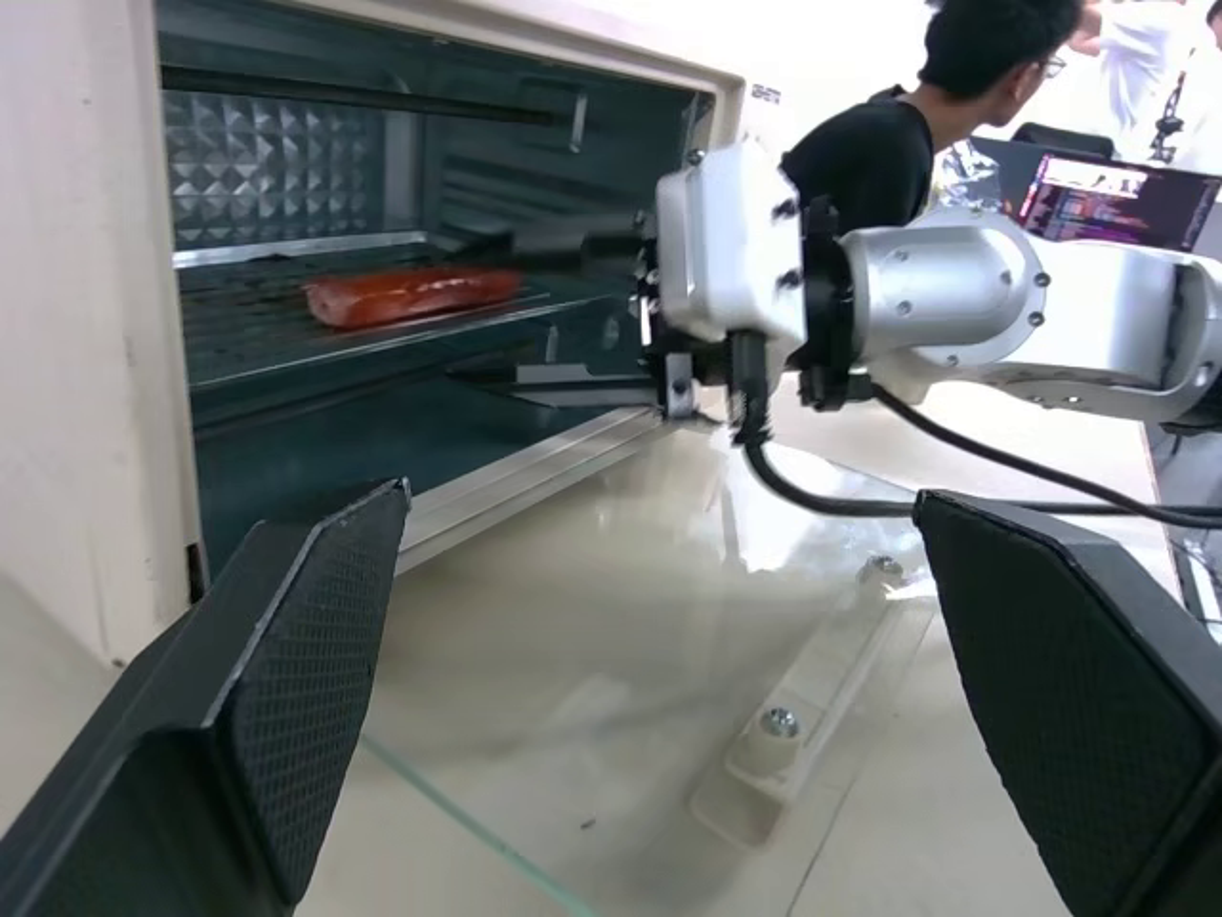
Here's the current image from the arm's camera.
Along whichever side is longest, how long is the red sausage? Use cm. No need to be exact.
10 cm
